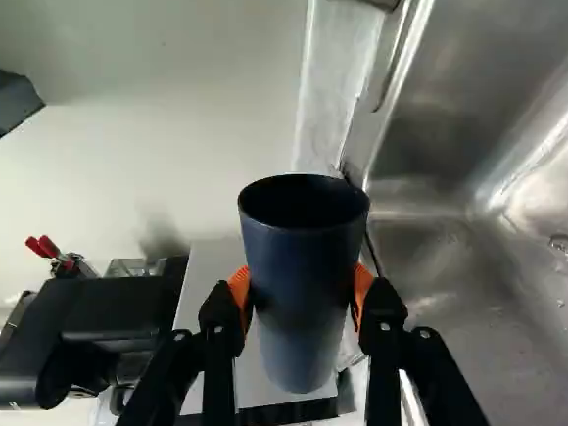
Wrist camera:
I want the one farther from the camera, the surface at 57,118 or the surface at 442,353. The surface at 57,118 is further.
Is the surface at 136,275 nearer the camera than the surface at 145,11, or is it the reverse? The nearer one is the surface at 145,11.
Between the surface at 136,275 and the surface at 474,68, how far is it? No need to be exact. That's roughly 74 centimeters.
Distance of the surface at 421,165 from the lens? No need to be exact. I'd estimate 34 centimeters.
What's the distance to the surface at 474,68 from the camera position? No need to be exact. 25 centimeters, roughly.
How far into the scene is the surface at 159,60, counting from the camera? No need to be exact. Somewhere near 38 centimeters.
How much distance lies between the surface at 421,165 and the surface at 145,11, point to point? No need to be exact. About 44 centimeters, straight-line.
